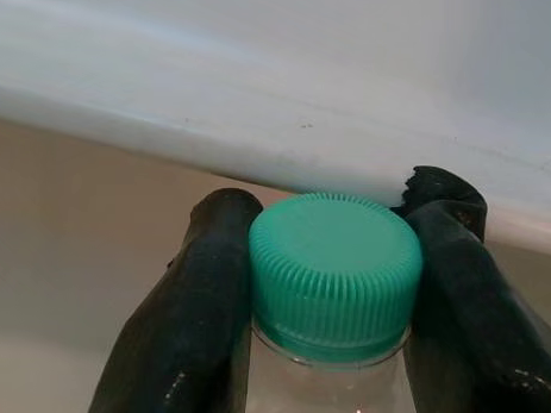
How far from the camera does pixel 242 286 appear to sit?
2.79 inches

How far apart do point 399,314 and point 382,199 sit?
2.9 centimetres

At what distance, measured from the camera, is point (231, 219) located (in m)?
0.085

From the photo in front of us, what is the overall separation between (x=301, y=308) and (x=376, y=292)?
1.1cm

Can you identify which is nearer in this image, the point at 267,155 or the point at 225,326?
the point at 225,326

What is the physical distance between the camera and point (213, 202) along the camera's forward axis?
0.090 metres

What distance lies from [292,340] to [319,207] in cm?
2.6

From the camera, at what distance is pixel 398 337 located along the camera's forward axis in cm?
7.6

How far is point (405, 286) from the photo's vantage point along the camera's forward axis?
0.073 metres

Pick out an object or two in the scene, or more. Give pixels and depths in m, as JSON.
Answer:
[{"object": "green cap", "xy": [335, 274], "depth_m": 0.073}]

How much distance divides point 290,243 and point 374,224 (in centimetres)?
1.8

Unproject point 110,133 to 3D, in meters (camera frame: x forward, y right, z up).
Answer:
(0.084, -0.029, 0.013)

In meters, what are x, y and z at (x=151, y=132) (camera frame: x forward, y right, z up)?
(0.086, -0.022, 0.013)

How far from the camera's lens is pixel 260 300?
7.5 centimetres

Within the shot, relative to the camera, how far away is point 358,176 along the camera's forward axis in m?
0.097

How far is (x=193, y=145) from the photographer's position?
0.088 metres
